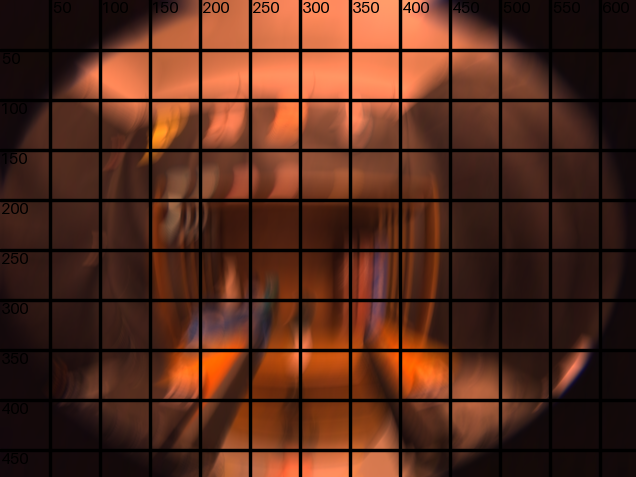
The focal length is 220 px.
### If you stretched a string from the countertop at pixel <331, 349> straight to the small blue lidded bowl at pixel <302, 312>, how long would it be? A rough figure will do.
Estimated: 7 in.

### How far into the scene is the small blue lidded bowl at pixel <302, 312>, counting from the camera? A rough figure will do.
Depth: 23 in.

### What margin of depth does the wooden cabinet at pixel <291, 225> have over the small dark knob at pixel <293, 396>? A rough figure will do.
It's 14 in deeper.

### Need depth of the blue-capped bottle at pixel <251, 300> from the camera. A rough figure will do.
23 in.

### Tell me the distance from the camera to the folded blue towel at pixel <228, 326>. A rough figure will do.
Roughly 17 in from the viewpoint.

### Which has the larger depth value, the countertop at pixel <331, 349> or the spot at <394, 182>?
The spot at <394, 182> lies farther out.

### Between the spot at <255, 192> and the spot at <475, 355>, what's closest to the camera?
That's the spot at <255, 192>.

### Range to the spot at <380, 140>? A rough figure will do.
42 in, roughly.

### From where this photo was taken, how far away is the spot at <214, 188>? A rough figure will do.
Looks like 39 in.

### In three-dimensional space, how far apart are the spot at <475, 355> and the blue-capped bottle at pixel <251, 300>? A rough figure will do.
38 in or so.

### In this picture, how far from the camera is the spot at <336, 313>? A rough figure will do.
Maybe 23 in.

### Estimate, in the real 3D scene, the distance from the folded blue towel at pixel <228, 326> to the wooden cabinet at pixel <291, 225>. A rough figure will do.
16 in or so.

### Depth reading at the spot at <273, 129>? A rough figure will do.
Estimated at 41 in.

